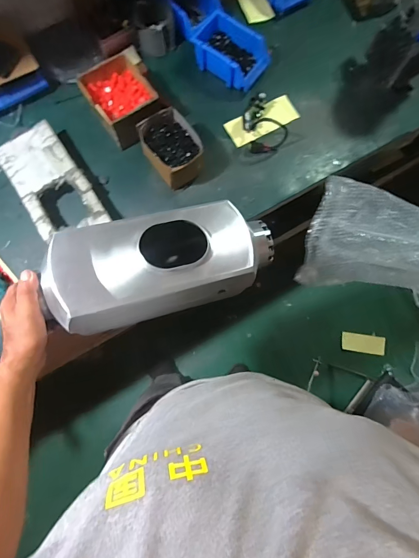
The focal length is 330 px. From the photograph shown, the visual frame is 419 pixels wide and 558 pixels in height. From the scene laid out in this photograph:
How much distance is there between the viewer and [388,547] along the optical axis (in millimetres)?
162

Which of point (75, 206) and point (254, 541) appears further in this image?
point (75, 206)

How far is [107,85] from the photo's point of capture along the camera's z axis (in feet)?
2.62

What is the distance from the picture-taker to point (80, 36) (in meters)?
0.88

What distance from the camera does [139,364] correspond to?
1426mm

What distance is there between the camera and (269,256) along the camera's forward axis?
56.5cm

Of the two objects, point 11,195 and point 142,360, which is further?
point 142,360

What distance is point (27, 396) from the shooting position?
1.390 feet

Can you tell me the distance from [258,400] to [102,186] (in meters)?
0.67

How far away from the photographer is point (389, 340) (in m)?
1.43

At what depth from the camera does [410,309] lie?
1.42 meters

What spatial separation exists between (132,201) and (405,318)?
125.5 centimetres

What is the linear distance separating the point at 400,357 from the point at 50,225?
142.9 cm

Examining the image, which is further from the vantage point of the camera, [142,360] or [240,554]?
[142,360]

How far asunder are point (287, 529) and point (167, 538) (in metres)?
0.07

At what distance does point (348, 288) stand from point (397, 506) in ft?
4.38

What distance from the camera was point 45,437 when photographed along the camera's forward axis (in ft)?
4.25

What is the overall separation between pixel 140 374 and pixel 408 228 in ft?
3.83

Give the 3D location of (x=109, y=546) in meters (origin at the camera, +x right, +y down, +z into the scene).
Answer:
(-0.056, 0.150, 0.185)

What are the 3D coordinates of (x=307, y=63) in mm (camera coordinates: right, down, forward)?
(270, -592, 907)

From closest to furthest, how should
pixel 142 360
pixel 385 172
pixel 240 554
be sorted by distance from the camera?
pixel 240 554, pixel 142 360, pixel 385 172

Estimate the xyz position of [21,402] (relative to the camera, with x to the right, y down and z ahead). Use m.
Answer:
(-0.233, 0.153, 0.409)

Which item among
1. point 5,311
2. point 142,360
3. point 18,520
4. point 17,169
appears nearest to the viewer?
point 18,520
